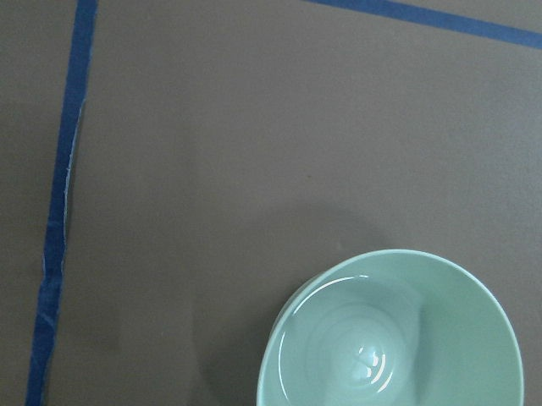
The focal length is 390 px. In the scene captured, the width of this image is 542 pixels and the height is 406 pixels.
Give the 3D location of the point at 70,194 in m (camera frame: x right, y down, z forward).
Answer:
(-0.094, -0.005, 0.185)

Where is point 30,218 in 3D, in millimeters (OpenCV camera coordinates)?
(-112, 6, 182)

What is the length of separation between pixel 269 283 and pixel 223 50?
12.0cm

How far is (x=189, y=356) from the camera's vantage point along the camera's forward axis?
0.193 m

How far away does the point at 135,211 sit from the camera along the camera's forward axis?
18.9 centimetres

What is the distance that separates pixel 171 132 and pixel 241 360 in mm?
119

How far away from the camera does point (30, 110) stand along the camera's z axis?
0.182 meters

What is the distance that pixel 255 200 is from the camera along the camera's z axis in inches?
7.80

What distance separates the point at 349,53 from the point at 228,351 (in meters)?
0.167

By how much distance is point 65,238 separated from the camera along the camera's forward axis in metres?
0.185

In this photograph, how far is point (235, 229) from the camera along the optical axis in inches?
7.71

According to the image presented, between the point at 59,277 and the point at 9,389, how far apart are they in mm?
54

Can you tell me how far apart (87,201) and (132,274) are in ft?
0.133

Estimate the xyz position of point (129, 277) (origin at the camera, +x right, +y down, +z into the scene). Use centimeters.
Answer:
(-6.8, 3.5, 19.0)

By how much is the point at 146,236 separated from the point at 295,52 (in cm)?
12.1

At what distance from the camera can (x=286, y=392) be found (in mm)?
201

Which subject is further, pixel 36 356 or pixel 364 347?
pixel 364 347

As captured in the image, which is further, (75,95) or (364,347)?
(364,347)

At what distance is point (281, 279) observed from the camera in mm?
199

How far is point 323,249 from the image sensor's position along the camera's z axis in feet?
0.675
